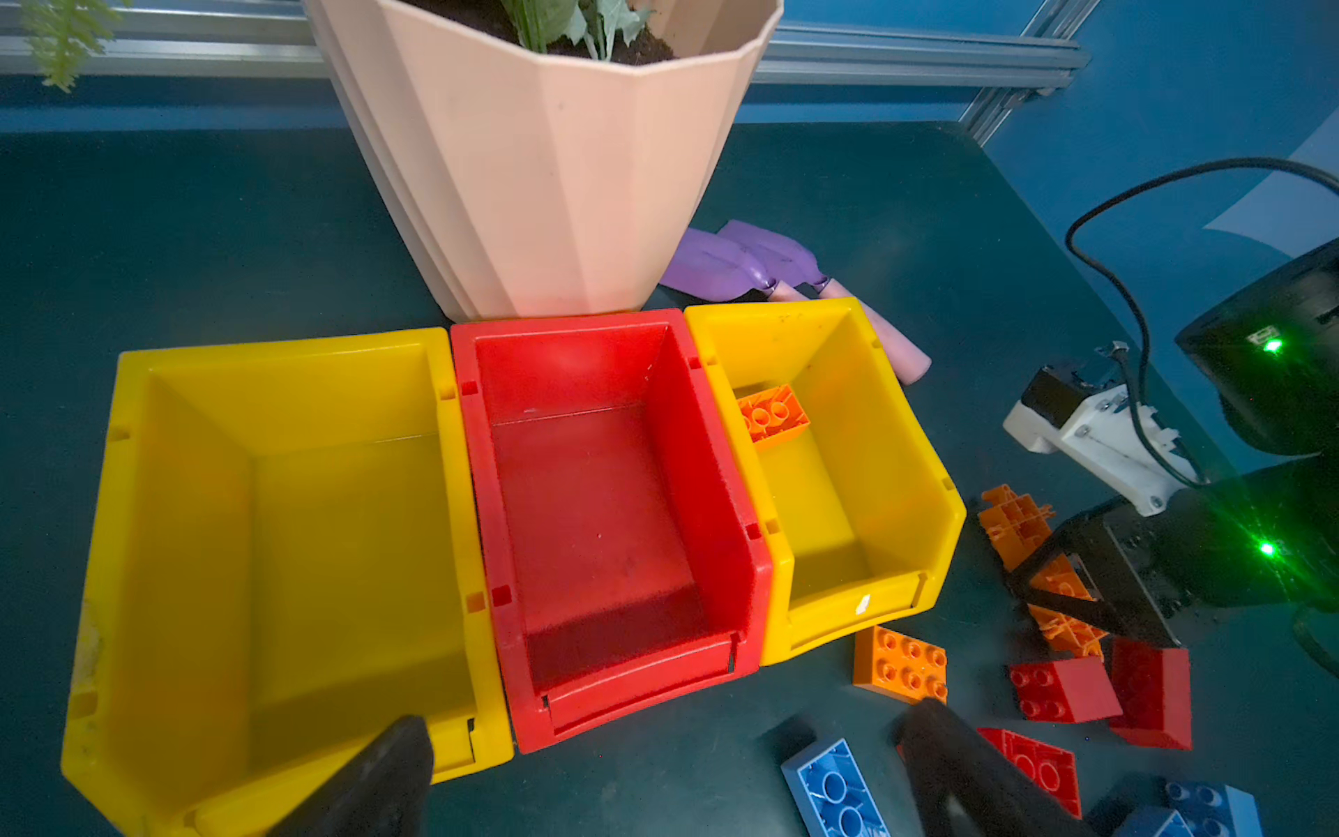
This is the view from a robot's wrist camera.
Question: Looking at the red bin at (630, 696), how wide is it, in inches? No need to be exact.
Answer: About 5 inches

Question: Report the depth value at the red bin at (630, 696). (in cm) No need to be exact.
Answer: About 22 centimeters

